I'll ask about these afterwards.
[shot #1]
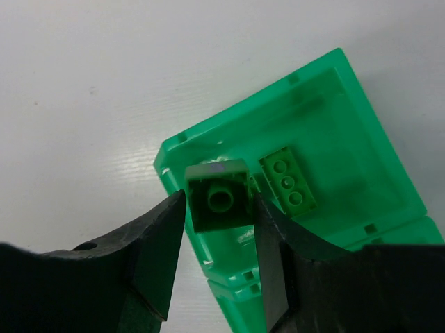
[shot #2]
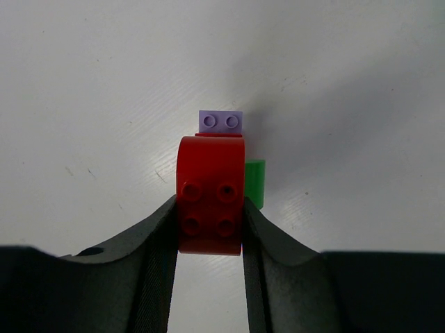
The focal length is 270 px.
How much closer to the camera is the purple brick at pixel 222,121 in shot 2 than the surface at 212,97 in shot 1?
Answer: 7.6 cm.
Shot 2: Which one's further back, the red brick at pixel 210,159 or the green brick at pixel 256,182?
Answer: The green brick.
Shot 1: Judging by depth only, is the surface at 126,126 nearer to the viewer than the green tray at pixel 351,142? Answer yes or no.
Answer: No.
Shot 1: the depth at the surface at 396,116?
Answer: 23.3 cm.
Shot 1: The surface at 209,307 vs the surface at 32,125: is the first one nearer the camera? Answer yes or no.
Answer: Yes.
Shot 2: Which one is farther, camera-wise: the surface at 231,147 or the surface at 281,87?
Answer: The surface at 281,87.
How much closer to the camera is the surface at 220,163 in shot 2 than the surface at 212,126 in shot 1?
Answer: 6.6 cm.
